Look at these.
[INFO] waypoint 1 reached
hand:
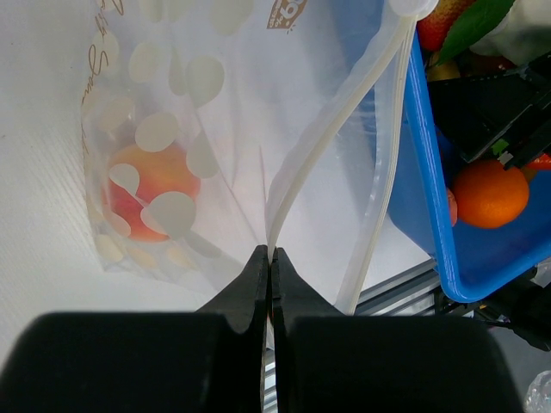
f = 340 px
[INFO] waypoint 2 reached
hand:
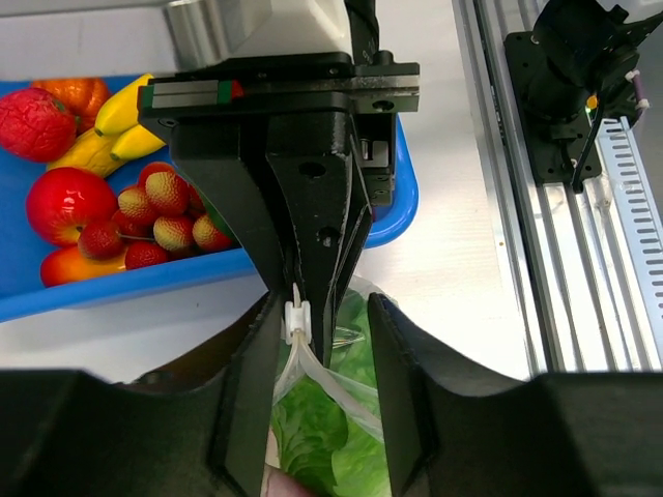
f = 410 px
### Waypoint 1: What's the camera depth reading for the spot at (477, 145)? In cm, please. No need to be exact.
24

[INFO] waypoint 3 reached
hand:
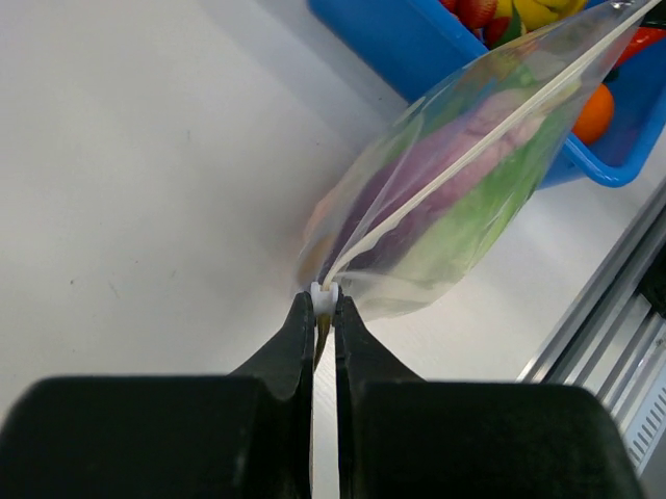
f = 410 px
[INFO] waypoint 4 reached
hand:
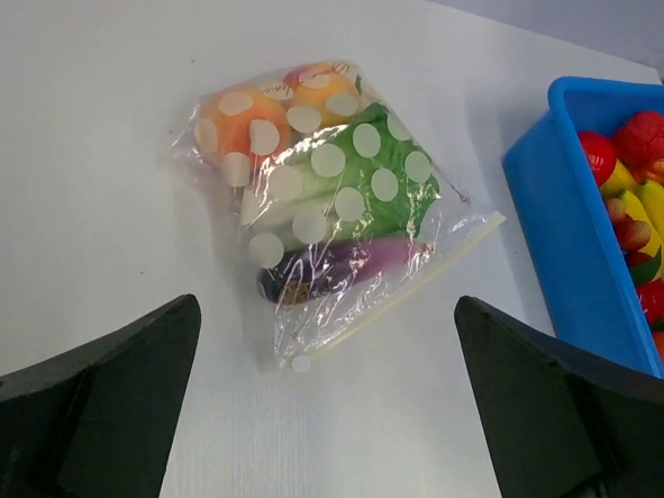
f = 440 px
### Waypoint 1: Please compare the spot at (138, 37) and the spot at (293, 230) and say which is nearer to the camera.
spot at (138, 37)

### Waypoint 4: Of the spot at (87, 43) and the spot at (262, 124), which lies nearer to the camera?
spot at (262, 124)

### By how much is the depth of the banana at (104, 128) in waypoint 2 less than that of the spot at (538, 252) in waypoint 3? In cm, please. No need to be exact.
6

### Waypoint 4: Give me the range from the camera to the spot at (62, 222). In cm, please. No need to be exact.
38

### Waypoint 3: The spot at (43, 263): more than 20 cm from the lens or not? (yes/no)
Yes.

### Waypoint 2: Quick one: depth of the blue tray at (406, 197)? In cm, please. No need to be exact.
31

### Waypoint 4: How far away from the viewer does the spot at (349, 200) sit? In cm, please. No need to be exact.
38

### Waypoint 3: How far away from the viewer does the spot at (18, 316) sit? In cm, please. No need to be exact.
30

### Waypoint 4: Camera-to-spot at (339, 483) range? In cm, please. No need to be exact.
39

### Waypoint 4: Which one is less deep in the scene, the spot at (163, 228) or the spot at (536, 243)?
spot at (163, 228)

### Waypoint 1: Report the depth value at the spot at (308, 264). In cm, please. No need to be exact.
40

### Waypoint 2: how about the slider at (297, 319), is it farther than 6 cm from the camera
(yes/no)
Yes.

